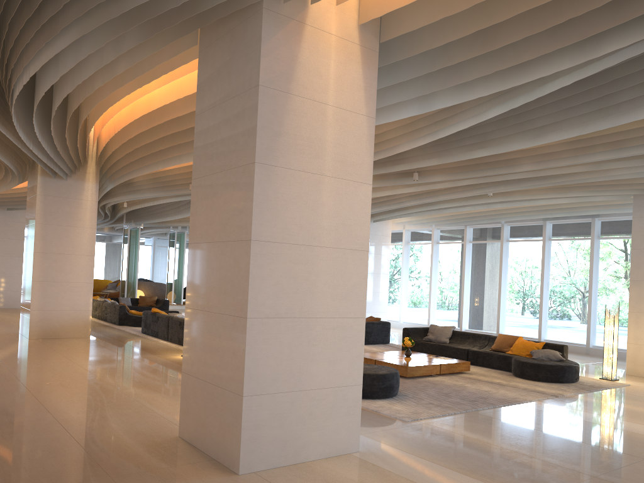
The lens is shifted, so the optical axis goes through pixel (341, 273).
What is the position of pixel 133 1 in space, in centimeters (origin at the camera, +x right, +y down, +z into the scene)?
(-152, -198, 406)

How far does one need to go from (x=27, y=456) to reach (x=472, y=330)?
47.1 feet

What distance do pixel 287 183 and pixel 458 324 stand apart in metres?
14.1

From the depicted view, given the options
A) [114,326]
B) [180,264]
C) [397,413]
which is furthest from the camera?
[180,264]

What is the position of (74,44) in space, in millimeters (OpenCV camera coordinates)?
(-2652, -2280, 5544)

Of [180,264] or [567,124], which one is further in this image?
[180,264]

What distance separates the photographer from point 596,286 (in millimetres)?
14354

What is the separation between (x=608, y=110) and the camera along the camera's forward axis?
6.31 metres

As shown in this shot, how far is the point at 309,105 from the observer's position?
4.78m

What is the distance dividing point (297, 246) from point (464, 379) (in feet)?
18.7

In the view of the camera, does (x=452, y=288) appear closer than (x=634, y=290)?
No

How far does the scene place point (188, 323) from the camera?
535 cm

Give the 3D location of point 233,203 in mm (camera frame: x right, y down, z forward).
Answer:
(-913, -596, 4728)

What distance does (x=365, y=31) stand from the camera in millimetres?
5150

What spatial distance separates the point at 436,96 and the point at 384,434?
145 inches

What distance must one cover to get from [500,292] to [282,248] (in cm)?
1288

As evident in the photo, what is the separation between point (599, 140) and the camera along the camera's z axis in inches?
305

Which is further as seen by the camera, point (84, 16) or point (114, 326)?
point (114, 326)

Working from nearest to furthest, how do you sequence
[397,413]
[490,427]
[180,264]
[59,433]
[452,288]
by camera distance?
[59,433]
[490,427]
[397,413]
[452,288]
[180,264]

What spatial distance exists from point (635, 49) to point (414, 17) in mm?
1828

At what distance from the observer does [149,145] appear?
9.89 meters

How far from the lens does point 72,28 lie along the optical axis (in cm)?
474

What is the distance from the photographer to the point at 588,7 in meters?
4.12
